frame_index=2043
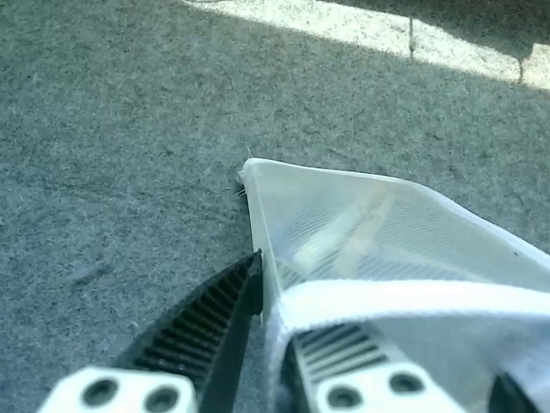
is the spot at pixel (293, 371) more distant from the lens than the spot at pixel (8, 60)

no

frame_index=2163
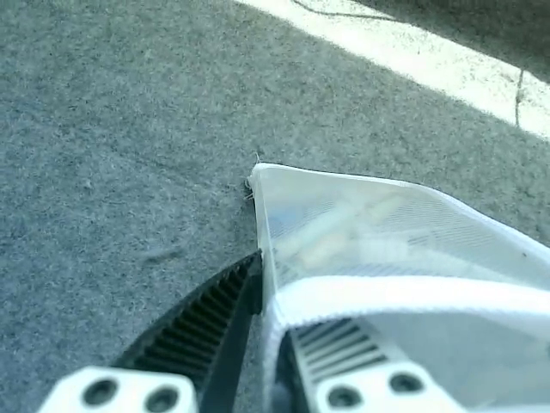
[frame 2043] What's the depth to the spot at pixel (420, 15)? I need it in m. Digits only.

0.336

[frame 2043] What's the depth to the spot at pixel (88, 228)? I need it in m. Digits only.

0.276

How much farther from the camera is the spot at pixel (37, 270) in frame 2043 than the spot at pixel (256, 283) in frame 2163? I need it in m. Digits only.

0.139

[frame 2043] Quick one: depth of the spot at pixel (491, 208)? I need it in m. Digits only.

0.299

